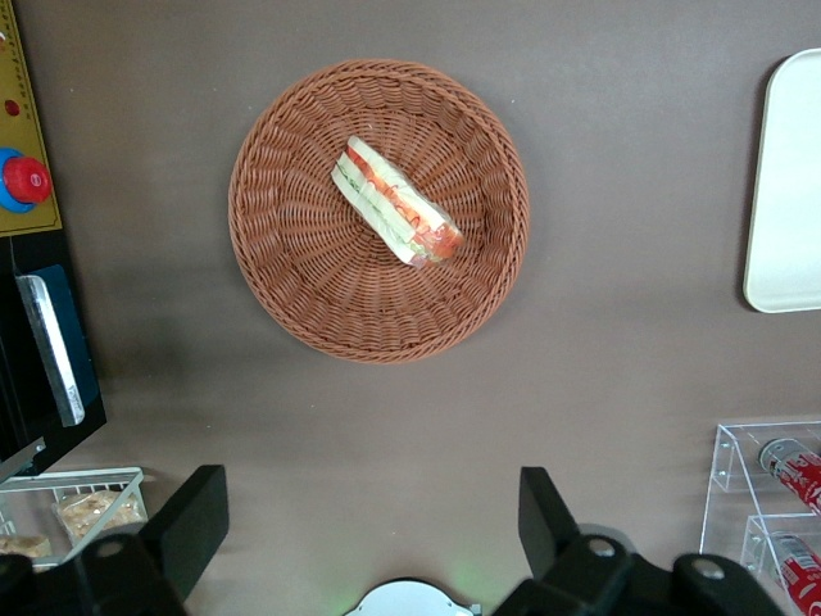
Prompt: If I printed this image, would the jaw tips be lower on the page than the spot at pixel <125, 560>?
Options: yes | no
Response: no

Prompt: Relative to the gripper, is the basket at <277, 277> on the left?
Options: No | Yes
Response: Yes

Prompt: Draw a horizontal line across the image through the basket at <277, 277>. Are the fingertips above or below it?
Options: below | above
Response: below

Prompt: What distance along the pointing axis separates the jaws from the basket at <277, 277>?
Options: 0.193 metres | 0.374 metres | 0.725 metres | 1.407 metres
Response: 0.374 metres

